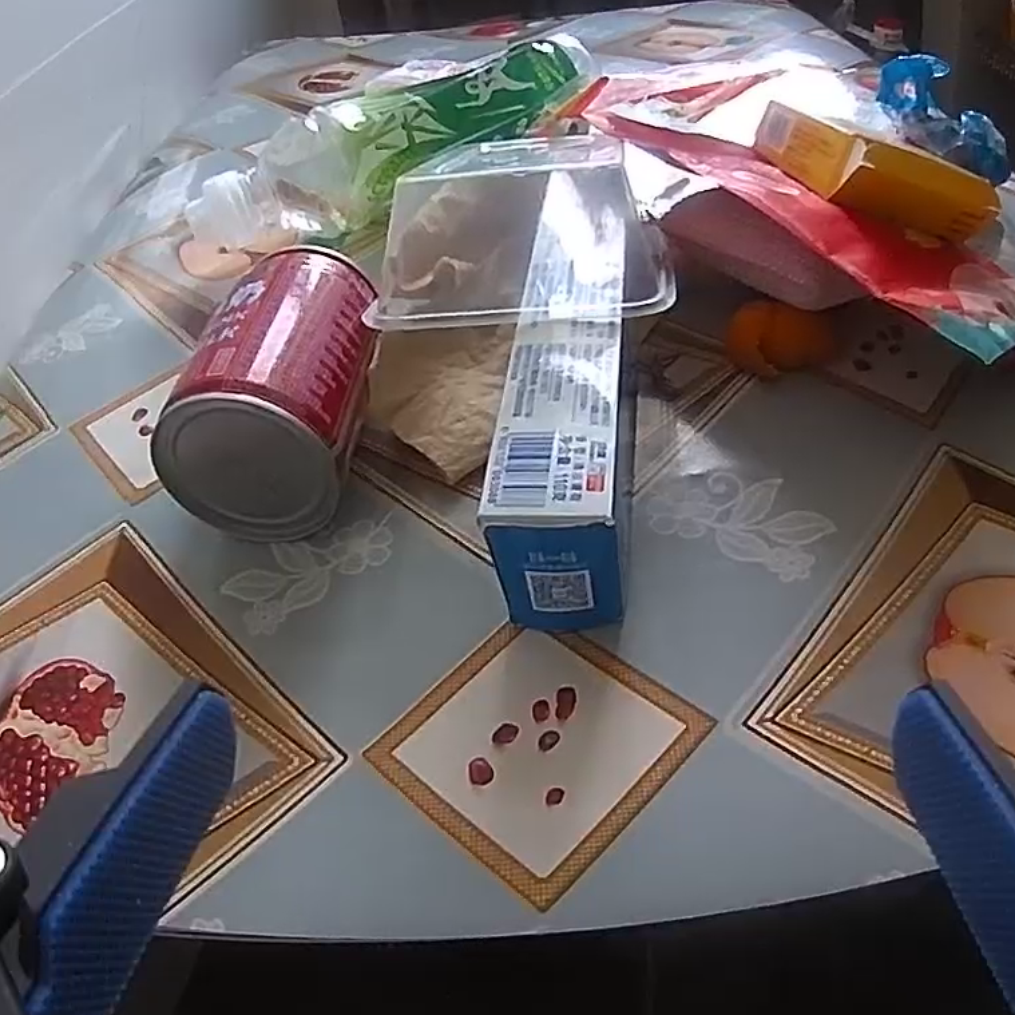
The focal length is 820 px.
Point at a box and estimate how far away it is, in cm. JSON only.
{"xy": [565, 429], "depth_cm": 21.9}
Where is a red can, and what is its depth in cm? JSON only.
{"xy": [260, 423], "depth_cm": 22.7}
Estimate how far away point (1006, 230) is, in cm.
35.4
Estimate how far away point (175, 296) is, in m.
0.376
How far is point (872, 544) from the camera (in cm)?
23.9
